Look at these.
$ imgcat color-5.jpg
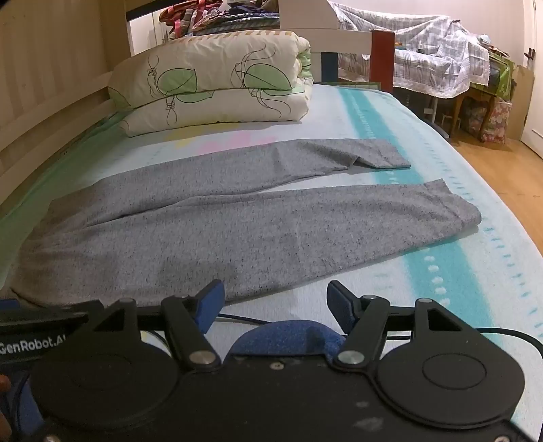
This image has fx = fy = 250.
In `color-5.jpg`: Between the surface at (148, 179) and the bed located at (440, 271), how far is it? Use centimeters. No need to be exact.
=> 60 cm
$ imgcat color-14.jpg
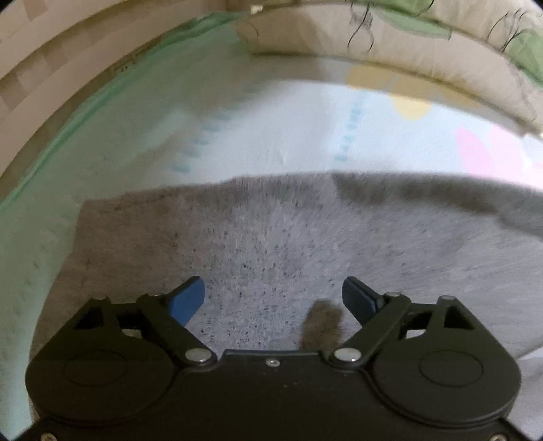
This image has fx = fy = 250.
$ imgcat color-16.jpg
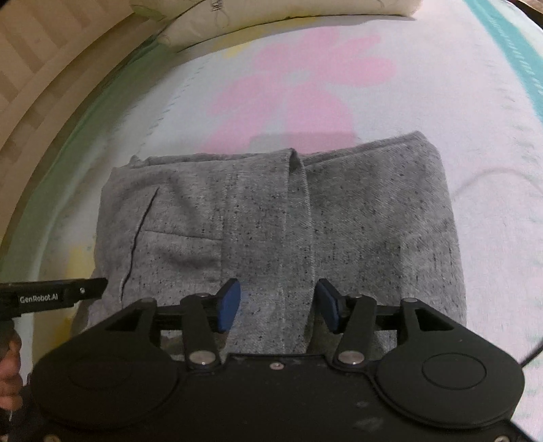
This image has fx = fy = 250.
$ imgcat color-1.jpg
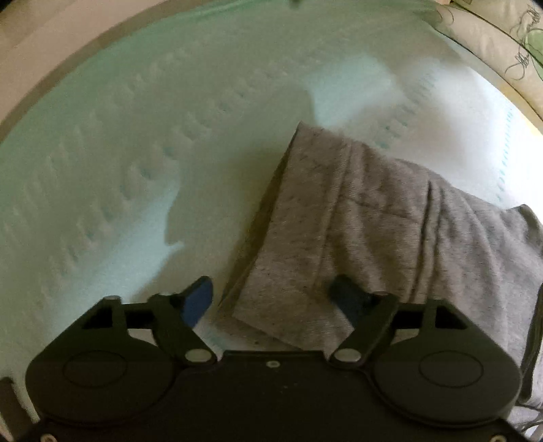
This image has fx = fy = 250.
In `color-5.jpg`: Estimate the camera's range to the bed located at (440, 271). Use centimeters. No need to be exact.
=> 31 cm
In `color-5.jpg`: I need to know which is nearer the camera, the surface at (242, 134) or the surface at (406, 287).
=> the surface at (406, 287)
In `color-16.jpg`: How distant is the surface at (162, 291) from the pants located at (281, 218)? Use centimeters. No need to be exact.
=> 10 cm
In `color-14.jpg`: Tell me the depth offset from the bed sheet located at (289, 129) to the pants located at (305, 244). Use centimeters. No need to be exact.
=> -8 cm
